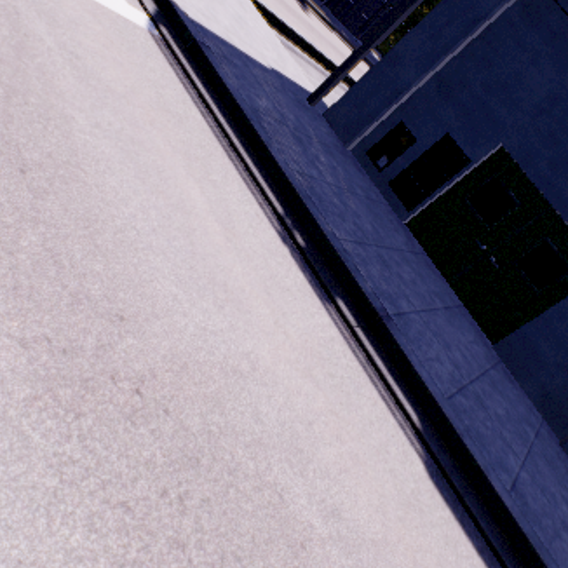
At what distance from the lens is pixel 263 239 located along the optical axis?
6.40 meters

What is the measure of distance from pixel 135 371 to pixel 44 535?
1.19 m

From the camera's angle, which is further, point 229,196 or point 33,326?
point 229,196

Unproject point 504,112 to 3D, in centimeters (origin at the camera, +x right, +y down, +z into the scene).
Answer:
(419, -326, 1022)

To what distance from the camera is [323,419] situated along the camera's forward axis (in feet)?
16.3

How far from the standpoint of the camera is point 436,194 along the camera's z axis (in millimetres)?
10890

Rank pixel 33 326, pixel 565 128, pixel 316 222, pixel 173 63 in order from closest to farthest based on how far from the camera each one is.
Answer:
1. pixel 33 326
2. pixel 316 222
3. pixel 173 63
4. pixel 565 128

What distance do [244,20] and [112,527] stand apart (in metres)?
11.6

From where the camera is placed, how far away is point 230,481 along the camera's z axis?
3.68 m

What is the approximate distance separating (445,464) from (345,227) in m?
3.58

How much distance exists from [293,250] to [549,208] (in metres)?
5.80

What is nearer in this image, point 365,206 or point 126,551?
point 126,551

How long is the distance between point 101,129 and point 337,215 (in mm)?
3853

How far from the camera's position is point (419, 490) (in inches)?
214

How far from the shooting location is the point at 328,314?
6.43 meters

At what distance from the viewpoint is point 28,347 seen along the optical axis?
3195 millimetres

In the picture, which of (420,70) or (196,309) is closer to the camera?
(196,309)

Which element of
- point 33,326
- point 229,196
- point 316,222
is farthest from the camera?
point 316,222

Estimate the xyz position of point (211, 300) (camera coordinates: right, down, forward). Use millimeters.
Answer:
(-602, 135, 4823)

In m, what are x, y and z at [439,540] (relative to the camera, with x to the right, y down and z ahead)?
(1.46, 2.37, 5.14)

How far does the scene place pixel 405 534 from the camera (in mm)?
4782

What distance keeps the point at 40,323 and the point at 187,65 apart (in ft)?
18.7

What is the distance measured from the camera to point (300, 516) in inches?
156
